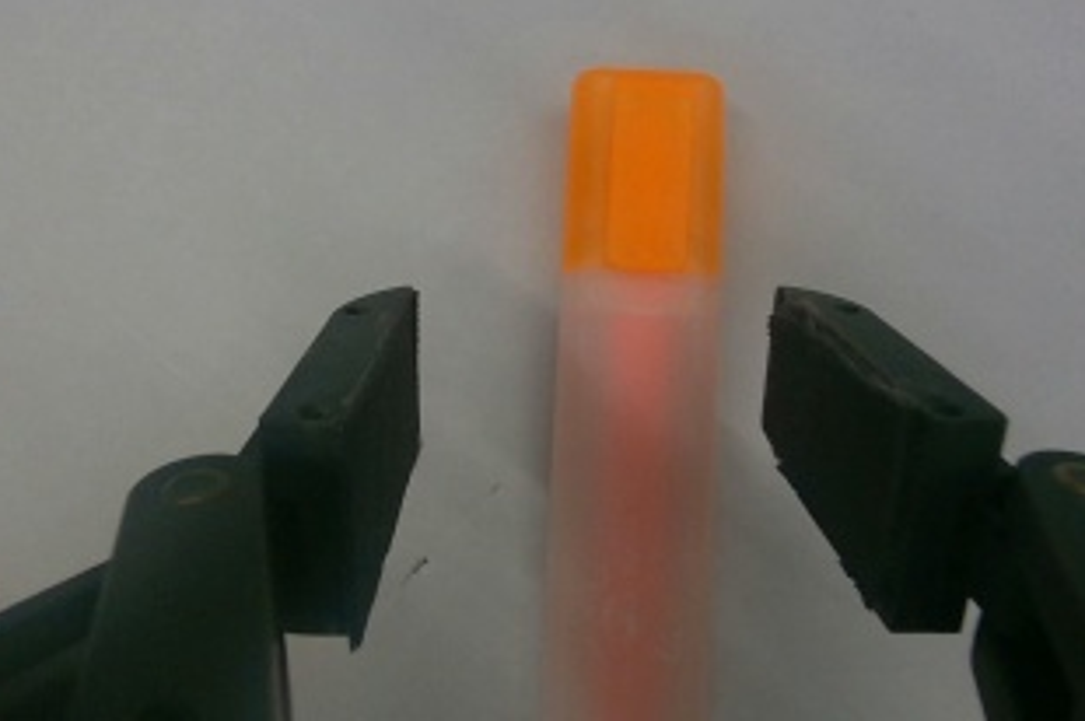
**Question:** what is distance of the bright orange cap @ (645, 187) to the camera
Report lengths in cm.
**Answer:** 12.5 centimeters

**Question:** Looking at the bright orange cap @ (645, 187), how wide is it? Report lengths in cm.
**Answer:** 2.5 centimeters

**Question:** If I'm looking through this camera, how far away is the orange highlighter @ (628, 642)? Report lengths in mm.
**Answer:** 114 millimeters

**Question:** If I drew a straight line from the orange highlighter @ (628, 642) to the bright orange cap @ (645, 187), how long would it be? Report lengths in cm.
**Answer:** 7.1 centimeters

